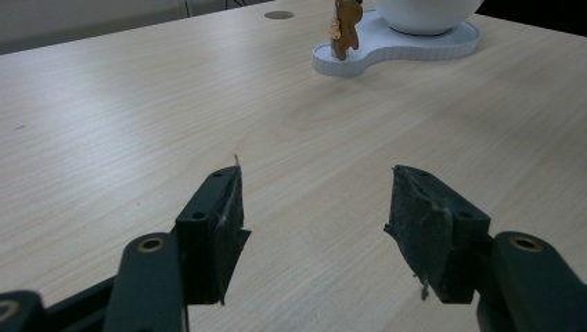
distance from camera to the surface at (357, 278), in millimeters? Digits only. 143
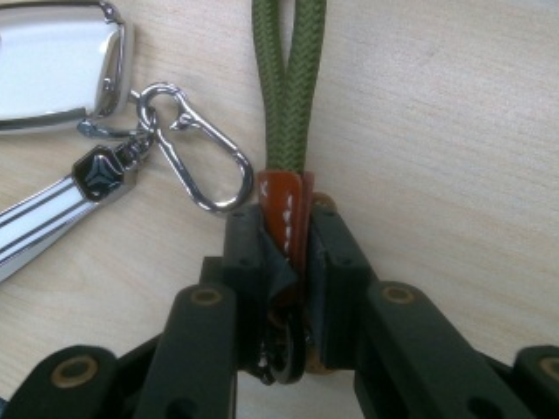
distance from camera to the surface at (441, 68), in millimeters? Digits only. 113
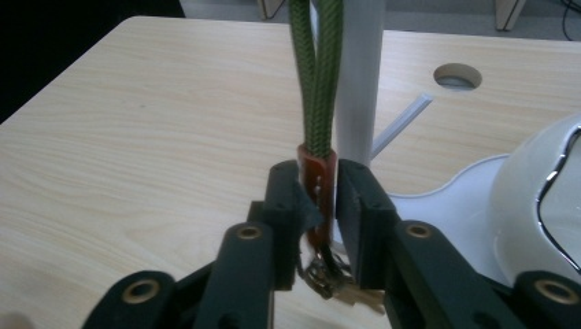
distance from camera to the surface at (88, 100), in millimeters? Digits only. 410
